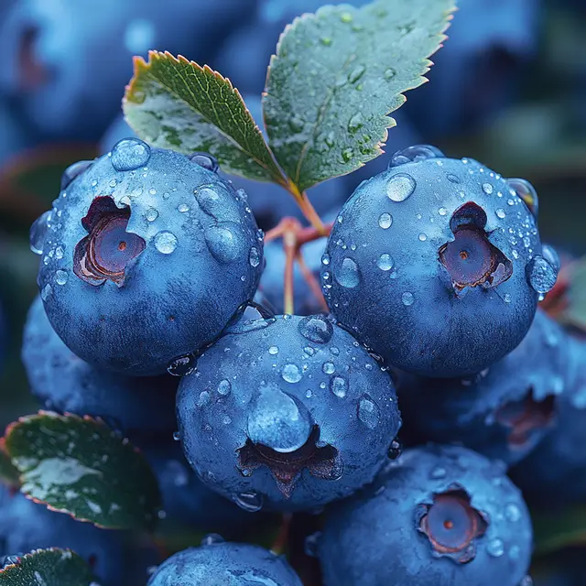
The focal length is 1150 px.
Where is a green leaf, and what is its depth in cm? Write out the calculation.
Pixel: (197, 115)
Edge pixels: (135, 73), (285, 181)
Size in the image = sqrt((285 - 135)**2 + (181 - 73)**2) = 185 px
Physical size ~ 1.3 cm
Distance from the camera = focal length * physical size / size in the image = 1150 * 1.3 / 185 = 8.1 cm
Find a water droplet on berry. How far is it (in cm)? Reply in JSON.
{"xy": [415, 155], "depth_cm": 8.2}
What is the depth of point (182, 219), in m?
0.075
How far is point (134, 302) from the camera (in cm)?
7.4
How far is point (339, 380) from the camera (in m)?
0.074
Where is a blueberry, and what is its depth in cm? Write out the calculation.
Pixel: (146, 259)
Edge pixels: (74, 351), (213, 173)
Size in the image = sqrt((213 - 74)**2 + (351 - 173)**2) = 226 px
Physical size ~ 1.5 cm
Distance from the camera = focal length * physical size / size in the image = 1150 * 1.5 / 226 = 7.6 cm
